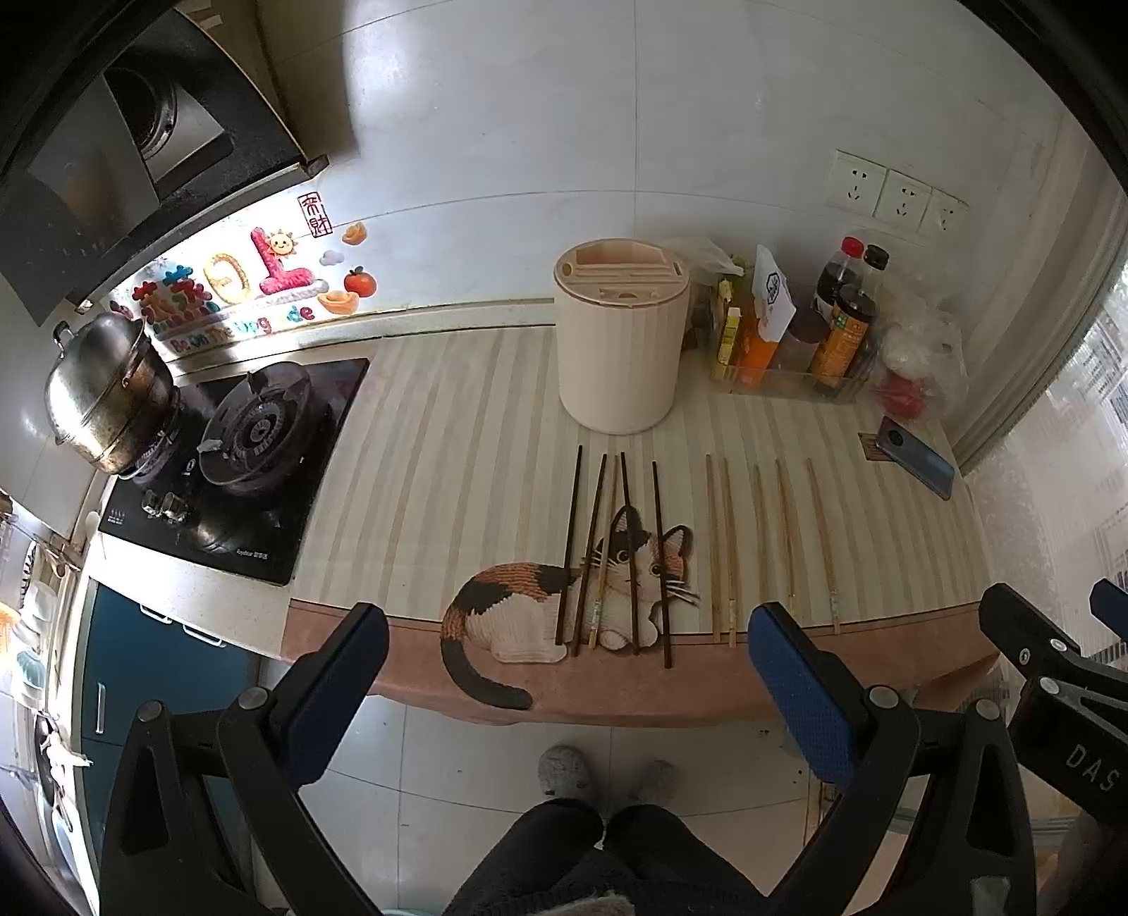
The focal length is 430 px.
the cream cylindrical utensil holder at [621, 346] broader than 3 inches
Reply YES or NO.
Answer: YES
Depth of the gas stove at [240, 452] from the viewer (inches)?
Answer: The gas stove at [240, 452] appears at a camera distance of 20.5 inches.
What's the depth to the cream cylindrical utensil holder at [621, 346] (inches)?
Answer: From the viewpoint of this photo, the cream cylindrical utensil holder at [621, 346] is 16.0 inches away.
